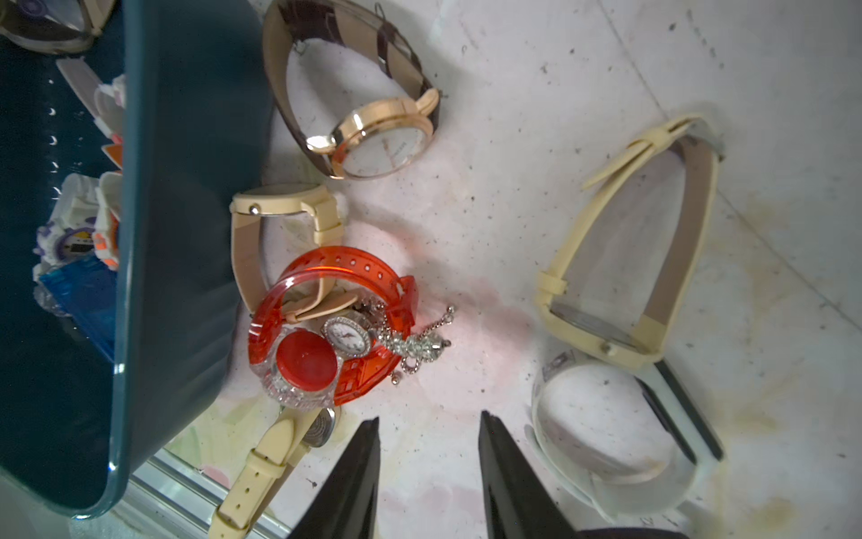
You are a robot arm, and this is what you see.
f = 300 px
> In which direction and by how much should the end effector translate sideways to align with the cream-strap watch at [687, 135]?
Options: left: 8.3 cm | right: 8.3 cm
right: 8.3 cm
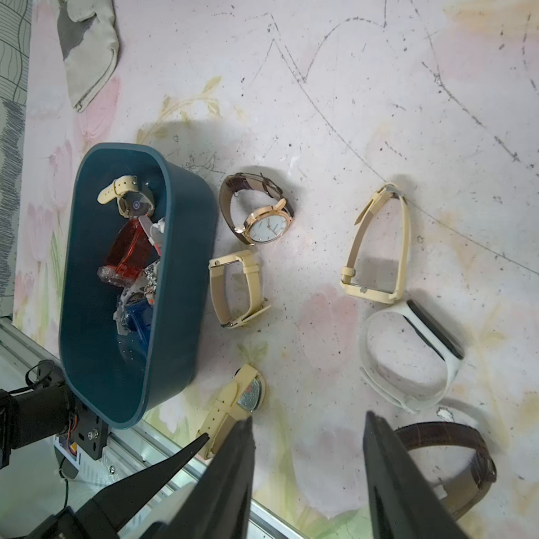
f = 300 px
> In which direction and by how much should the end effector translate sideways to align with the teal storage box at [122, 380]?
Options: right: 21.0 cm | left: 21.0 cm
left: 21.0 cm
